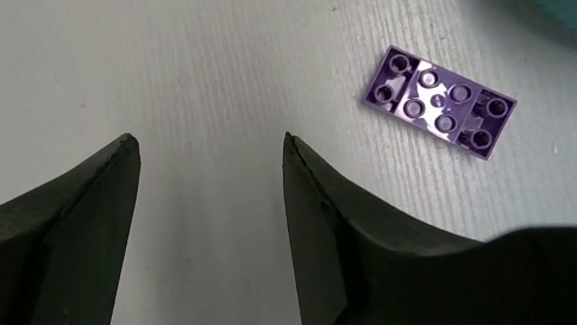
Input: How long is the purple lego at (418, 92) in actual size? Answer in a sentence.
Output: Along its longest axis, the purple lego at (418, 92) measures 6.2 cm.
